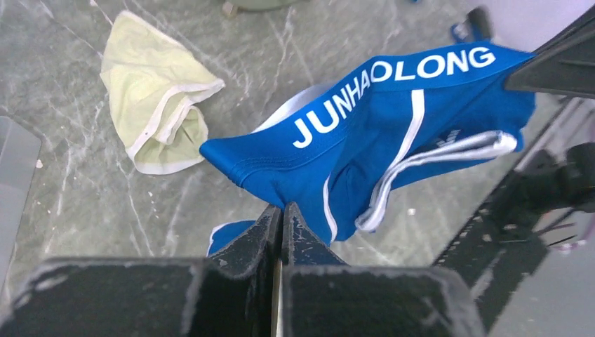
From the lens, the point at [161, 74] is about 40 cm away.
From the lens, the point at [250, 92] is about 46 cm away.
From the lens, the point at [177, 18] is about 47 cm away.
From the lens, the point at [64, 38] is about 42 cm away.
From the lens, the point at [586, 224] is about 53 cm away.
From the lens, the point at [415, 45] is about 57 cm away.
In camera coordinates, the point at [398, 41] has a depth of 56 cm.
